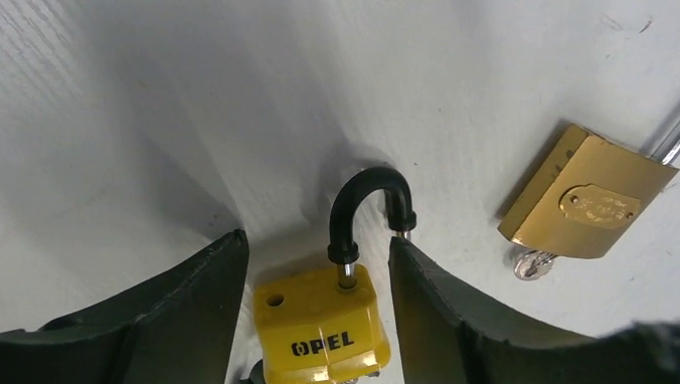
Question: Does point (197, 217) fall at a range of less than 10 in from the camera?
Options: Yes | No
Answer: Yes

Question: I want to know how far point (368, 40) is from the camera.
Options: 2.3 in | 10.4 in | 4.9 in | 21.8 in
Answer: 4.9 in

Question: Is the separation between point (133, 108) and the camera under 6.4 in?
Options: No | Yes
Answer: Yes

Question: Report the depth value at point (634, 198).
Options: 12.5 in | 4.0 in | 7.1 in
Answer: 7.1 in

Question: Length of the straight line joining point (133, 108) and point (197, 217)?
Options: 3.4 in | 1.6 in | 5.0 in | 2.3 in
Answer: 1.6 in

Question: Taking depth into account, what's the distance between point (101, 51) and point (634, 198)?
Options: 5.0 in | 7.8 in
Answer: 7.8 in

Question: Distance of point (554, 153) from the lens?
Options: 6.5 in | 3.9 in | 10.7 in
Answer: 6.5 in

